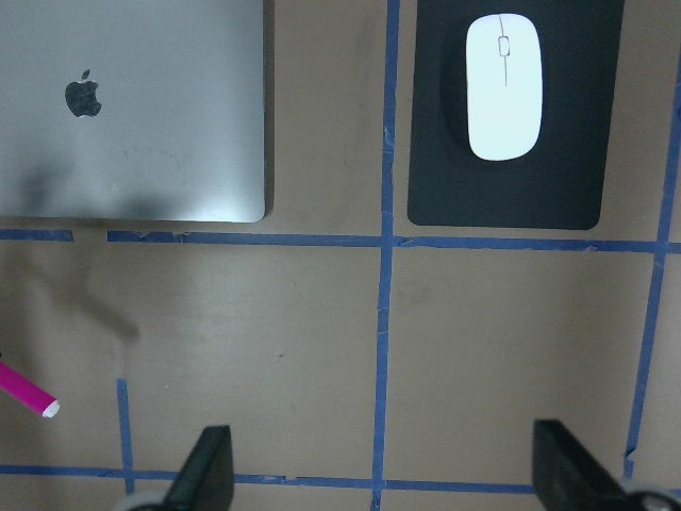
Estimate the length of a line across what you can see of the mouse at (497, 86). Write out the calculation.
Physical span ≈ 5.8 cm
Opposite edges: (467, 86), (542, 86)
Span in the image = 542 − 467 = 75 px
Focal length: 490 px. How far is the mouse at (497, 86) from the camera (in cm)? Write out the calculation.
Distance from the camera = focal length × physical span / span in the image = 490 × 5.8 / 75 = 37.9 cm
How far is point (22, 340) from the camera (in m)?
0.467
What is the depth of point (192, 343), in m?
0.461
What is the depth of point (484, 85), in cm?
38.6
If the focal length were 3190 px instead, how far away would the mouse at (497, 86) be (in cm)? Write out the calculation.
Distance from the camera = focal length × physical span / span in the image = 3190 × 5.8 / 75 = 246.7 cm
